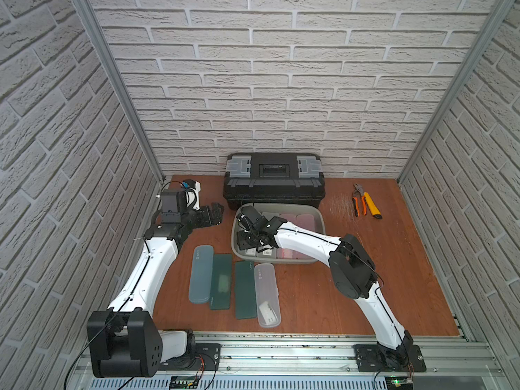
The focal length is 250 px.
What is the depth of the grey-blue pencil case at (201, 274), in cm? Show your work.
Edge pixels: (200, 304), (202, 245)
Real span ≈ 21.9 cm
Span in pixels = sqrt((202 - 200)^2 + (304 - 245)^2) = 59 px
Distance = focal length * real span / span in pixels = 250 * 21.9 / 59 = 92.8 cm
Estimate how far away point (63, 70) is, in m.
0.667
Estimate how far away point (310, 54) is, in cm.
83.7
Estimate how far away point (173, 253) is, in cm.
56.4
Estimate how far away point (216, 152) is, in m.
1.155
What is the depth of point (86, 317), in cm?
77.4
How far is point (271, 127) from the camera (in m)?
1.063
